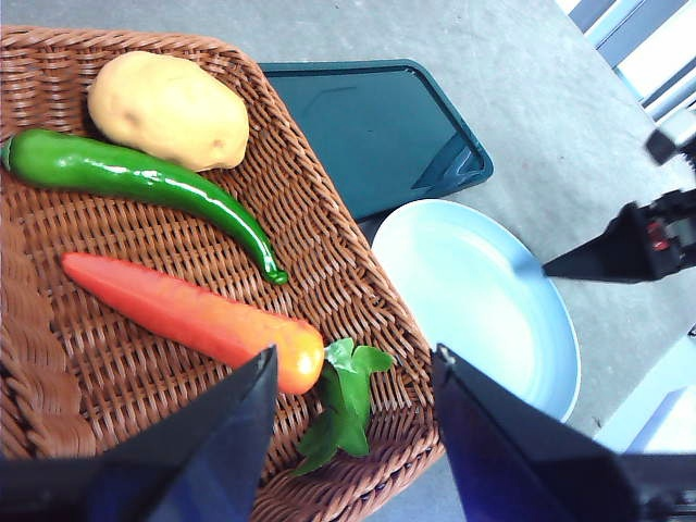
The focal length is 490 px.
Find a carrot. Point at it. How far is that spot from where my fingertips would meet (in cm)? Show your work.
Where the fingertips would meet: pixel (355, 361), depth ≈ 13.3 cm
Carrot: pixel (190, 320), depth ≈ 24.5 cm
Forward = object depth − fingertip depth = 24.5 − 13.3 = 11.2 cm
Right of the fingertips ≈ -8.2 cm
Down from the fingertips ≈ 0.2 cm
Total distance = √(forward² + right² + down²) = √(11.2² + (-8.2)² + 0.2²) = 13.9 cm
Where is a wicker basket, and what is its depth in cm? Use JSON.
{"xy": [359, 305], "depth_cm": 29.7}
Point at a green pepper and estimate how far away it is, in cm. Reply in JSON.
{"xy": [143, 181], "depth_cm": 27.8}
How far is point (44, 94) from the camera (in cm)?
28.1
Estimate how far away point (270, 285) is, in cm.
31.3
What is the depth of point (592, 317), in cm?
48.6
